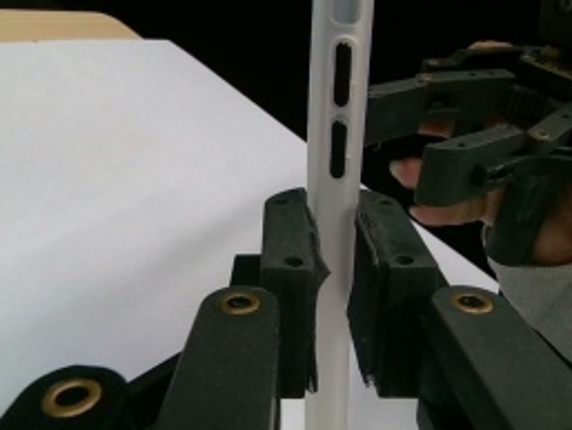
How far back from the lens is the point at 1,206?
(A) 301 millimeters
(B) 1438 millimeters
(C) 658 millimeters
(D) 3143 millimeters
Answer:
A
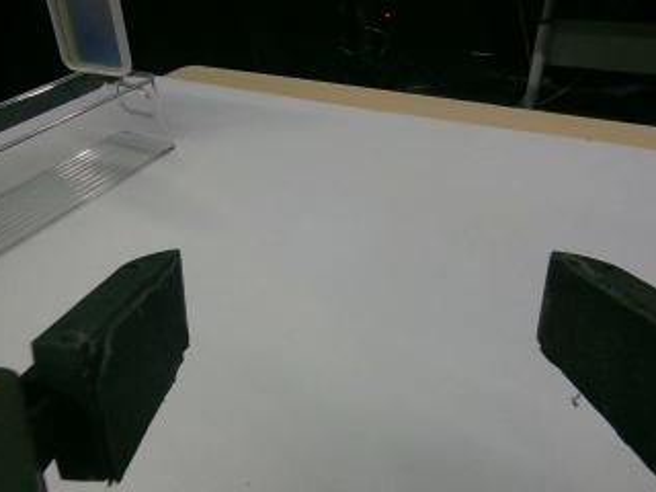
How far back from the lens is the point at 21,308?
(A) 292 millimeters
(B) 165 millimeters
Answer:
A
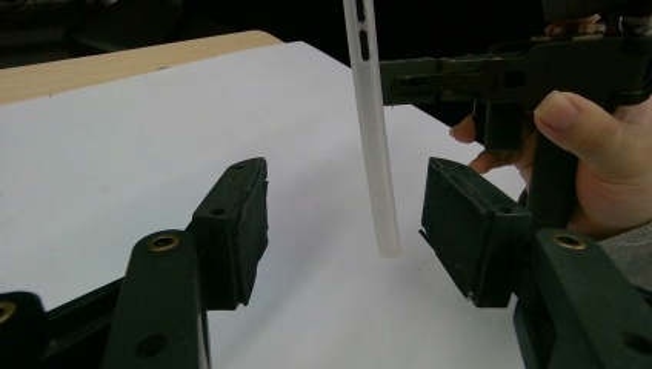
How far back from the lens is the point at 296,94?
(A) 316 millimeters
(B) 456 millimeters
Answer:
B
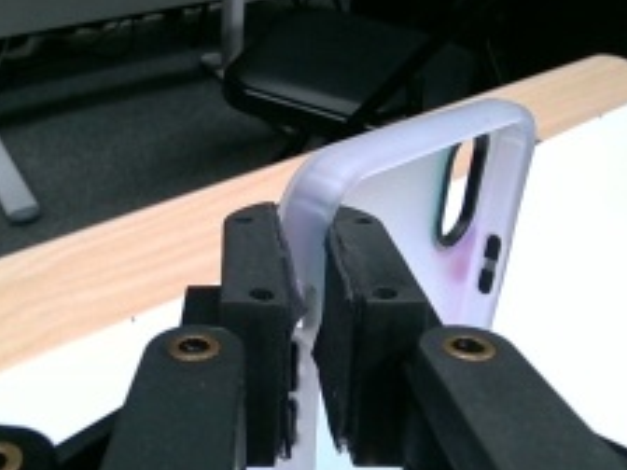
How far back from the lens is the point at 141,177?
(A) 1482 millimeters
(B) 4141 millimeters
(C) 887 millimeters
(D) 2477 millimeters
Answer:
A
